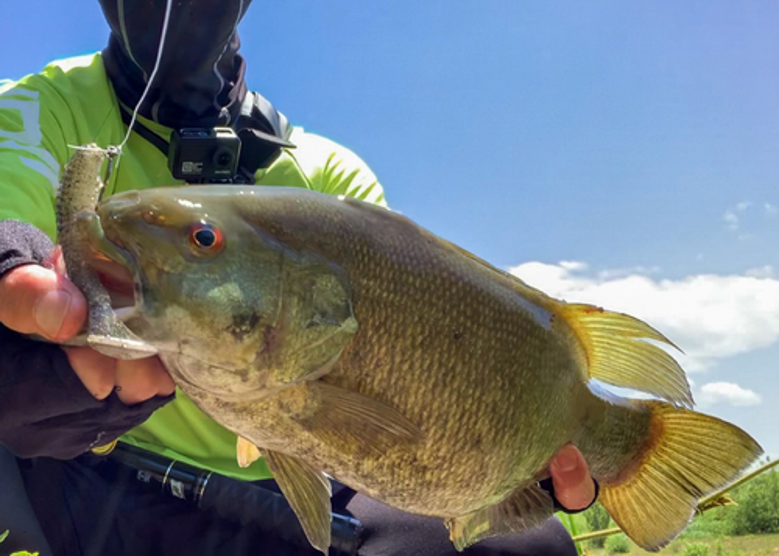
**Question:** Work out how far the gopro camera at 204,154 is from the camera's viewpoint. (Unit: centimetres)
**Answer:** 90.3 cm

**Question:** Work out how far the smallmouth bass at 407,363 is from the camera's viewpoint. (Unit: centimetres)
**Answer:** 65.6 cm

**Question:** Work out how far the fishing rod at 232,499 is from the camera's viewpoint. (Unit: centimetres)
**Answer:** 88.7 cm

